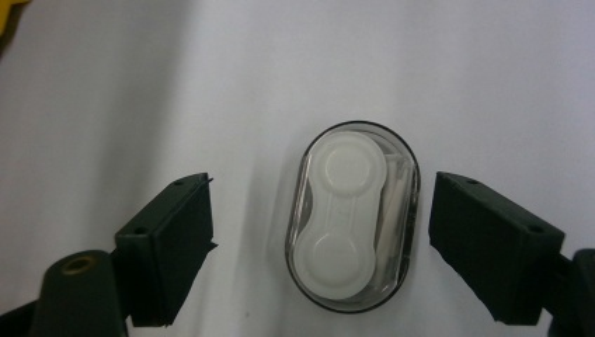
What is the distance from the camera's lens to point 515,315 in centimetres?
6.5

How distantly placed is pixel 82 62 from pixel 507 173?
0.195 m

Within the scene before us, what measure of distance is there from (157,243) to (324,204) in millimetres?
57

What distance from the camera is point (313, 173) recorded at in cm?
10.6

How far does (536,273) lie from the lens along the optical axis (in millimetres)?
62

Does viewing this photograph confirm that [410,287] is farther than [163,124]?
No

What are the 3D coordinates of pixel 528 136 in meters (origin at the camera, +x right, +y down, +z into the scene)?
(0.089, -0.012, 0.117)

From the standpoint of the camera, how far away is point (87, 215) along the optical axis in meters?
0.132

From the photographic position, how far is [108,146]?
0.449 ft

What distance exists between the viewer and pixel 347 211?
4.05 inches

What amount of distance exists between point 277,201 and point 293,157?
0.019m

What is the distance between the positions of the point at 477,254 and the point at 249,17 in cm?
13.1

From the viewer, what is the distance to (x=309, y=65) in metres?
0.132

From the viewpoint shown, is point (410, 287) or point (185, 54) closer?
point (410, 287)

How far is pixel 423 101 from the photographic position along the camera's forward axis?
0.407ft

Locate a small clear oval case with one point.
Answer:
[351, 216]

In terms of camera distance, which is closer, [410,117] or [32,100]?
[410,117]

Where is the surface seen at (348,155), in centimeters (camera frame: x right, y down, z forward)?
(1.8, -0.5, 10.5)
